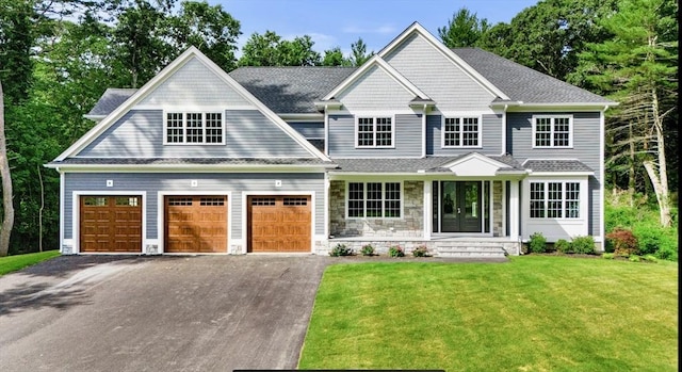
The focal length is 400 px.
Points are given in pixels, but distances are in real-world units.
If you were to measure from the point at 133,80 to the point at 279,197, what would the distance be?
2395 centimetres

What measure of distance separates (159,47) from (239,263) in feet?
91.7

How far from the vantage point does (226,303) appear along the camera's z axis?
9.61m

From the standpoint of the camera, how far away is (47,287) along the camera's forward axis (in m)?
11.2

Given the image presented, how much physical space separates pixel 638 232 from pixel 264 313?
17.3 metres

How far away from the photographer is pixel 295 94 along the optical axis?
18.9 meters

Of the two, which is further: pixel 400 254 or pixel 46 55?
pixel 46 55

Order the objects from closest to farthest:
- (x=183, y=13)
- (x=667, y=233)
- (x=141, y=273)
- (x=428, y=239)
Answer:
(x=141, y=273), (x=428, y=239), (x=667, y=233), (x=183, y=13)

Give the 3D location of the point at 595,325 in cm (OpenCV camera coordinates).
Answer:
(496, 272, 775)

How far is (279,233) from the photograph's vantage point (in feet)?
49.1

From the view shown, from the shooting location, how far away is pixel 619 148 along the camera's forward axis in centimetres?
2848

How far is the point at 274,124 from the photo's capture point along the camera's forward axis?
595 inches

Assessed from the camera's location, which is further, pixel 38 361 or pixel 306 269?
pixel 306 269

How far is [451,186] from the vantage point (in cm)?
1652

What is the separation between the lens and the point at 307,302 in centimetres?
959

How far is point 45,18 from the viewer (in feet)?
68.1

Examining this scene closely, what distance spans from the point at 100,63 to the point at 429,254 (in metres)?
30.8

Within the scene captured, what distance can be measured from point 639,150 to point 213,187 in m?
27.4

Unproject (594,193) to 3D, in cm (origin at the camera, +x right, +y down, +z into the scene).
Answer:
(1029, 30, 1616)

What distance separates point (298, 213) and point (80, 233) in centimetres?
824

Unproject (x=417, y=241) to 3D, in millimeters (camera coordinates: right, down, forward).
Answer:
(2813, 2046, 14672)

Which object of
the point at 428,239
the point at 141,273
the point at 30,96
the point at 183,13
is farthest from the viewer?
the point at 183,13

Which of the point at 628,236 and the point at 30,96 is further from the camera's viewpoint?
the point at 30,96
